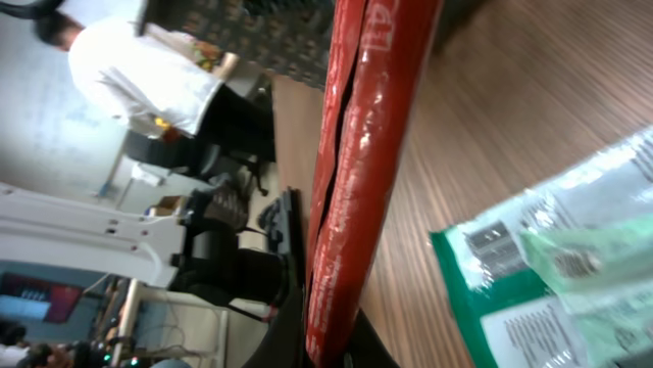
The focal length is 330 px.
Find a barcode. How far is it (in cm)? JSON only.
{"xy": [576, 266], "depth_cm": 16.9}
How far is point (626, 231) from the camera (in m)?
0.168
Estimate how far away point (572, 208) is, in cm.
20.6
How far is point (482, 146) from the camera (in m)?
0.291
